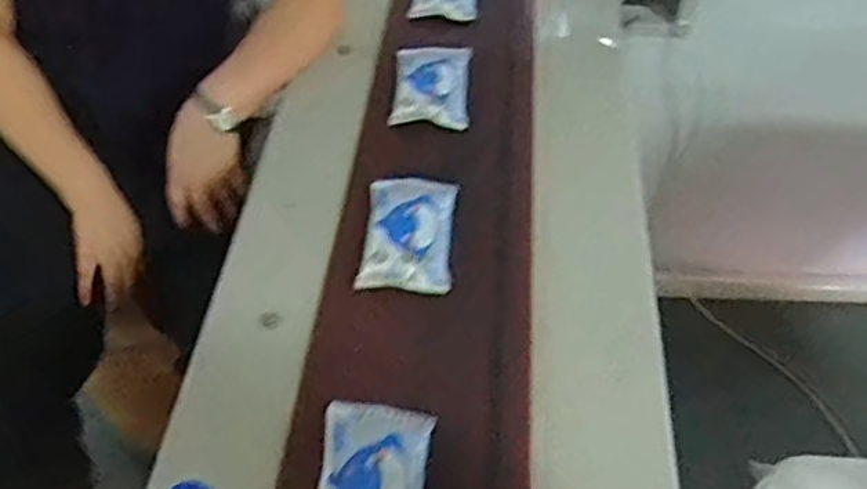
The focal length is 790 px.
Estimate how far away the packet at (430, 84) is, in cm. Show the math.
Edge pixels: (388, 118), (469, 119)
Actual size ≈ 9.8 cm
Apparent size = √((469 - 388)² + (119 - 118)²) = 81 px
Depth = focal length × actual size / apparent size = 790 × 9.8 / 81 = 95.6 cm
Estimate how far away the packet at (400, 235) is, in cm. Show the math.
Edge pixels: (411, 176), (410, 292)
Actual size ≈ 11.5 cm
Apparent size = √((411 - 410)² + (292 - 176)²) = 116 px
Depth = focal length × actual size / apparent size = 790 × 11.5 / 116 = 78.3 cm
